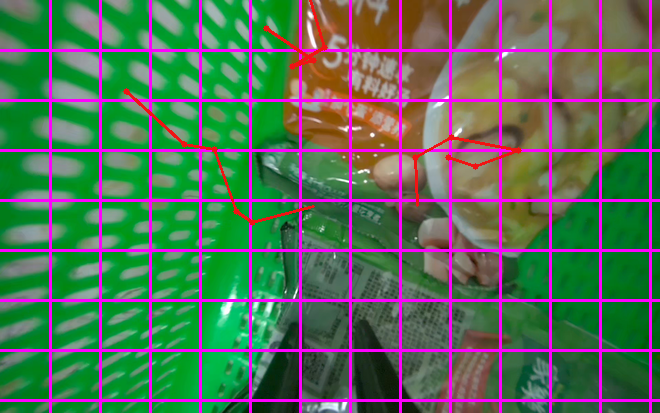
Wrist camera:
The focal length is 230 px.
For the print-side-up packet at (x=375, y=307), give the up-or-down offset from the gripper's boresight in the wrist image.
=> 1.4 centimetres up
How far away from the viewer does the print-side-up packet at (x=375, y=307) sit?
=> ~9.0 centimetres
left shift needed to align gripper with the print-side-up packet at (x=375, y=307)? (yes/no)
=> no
